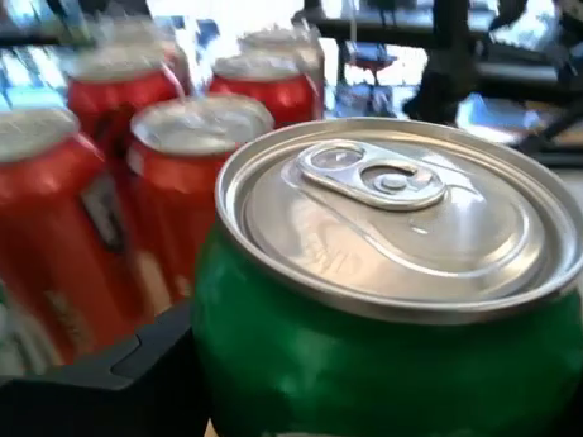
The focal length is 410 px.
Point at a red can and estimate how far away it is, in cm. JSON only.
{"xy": [261, 75], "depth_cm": 22.1}
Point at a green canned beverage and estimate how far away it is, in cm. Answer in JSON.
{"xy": [390, 324], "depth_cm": 5.8}
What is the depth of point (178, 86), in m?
0.235
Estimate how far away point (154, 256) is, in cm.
19.2
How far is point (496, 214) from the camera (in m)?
0.074
